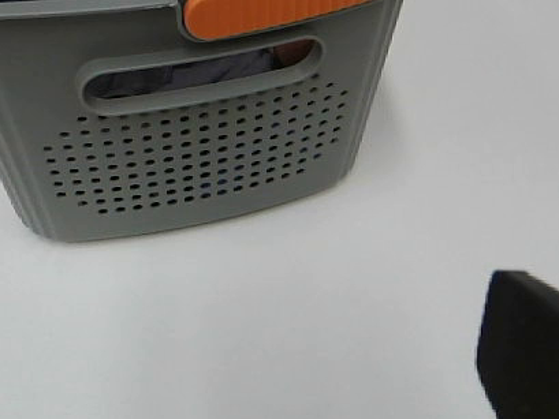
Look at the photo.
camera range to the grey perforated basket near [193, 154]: 14.4 in
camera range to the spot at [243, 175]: 15.6 in
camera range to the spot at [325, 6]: 11.8 in
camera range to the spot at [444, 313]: 16.2 in
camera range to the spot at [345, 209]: 17.7 in
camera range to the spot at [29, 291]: 15.7 in
